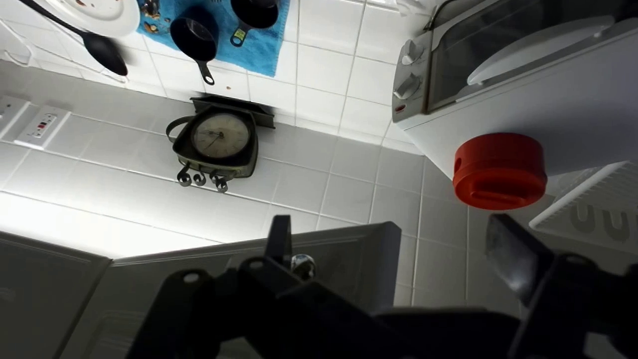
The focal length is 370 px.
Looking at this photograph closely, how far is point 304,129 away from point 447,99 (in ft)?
1.552

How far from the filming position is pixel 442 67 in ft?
1.744

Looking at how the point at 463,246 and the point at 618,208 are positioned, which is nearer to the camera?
the point at 463,246

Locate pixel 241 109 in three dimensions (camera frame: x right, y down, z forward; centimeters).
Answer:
(-18.9, -17.2, 86.6)

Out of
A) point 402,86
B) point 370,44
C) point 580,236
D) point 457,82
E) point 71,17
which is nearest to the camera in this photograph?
point 457,82

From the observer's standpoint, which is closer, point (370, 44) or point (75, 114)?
point (370, 44)

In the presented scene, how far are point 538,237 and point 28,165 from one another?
3.741 feet

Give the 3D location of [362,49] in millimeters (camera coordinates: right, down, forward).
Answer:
(77, -246, 680)

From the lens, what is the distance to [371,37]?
65.2cm

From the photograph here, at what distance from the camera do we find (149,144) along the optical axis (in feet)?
2.808

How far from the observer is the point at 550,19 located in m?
0.532

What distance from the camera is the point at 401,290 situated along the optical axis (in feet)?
2.409

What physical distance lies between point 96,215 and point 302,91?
0.512 metres

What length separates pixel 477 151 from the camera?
19.76 inches

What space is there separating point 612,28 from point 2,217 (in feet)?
3.433

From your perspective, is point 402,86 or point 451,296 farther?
point 451,296

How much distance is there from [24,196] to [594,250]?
123.7 cm

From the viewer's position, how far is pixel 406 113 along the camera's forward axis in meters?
0.529

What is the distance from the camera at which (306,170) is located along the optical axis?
2.800 ft

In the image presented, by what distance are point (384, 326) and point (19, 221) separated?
0.925m

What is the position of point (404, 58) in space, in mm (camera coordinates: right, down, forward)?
(133, -199, 587)

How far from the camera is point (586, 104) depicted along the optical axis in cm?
43.4

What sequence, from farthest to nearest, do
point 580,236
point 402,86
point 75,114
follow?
point 75,114
point 580,236
point 402,86
